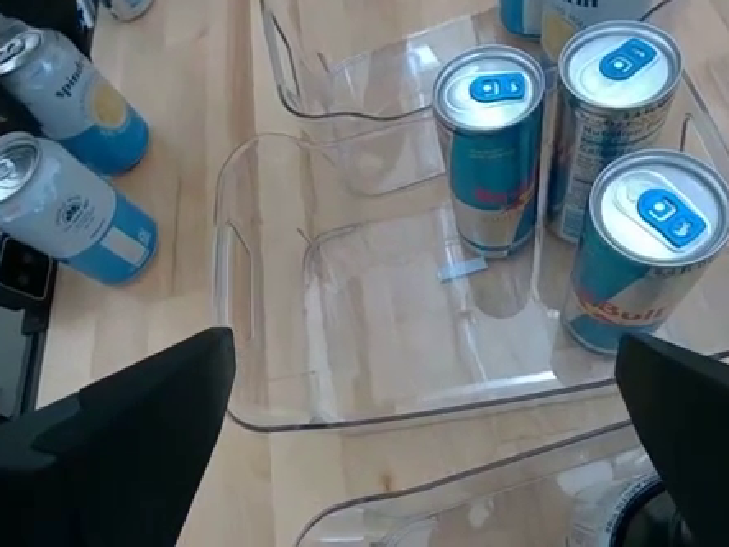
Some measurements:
Input: If a loop walks image rows from top to bottom, which of the blue-and-white soda can at (519,13) or the blue lemon-print soda can at (659,224) does it hit first?
[A] the blue lemon-print soda can [B] the blue-and-white soda can
Output: B
Input: Suppose the blue-and-white soda can at (519,13) gets flicked horizontally so it crosses the whole picture before leaving. Does it go left or right?
[A] left [B] right
Output: A
Input: If detections are sorted by top-left-origin y in descending order, which comes first, the blue lemon-print soda can at (659,224) or the blue-and-white soda can at (519,13)?
[A] the blue-and-white soda can [B] the blue lemon-print soda can
Output: B
Input: Sweeping the silver-topped soda can at (50,76) farther from the blue lemon-print soda can at (659,224): fingers go on which side of the silver-topped soda can at (50,76), right or left, in the camera view?
[A] right [B] left
Output: A
Input: To make the silver-topped soda can at (50,76) bump the blue lemon-print soda can at (659,224) by a sideways shove, should the shove go leftward or rightward, as the camera sees it?
[A] rightward [B] leftward
Output: A
Input: To put the blue-and-white soda can at (519,13) at the image centre by turning the camera, should the camera turn right or left?
[A] right [B] left
Output: A
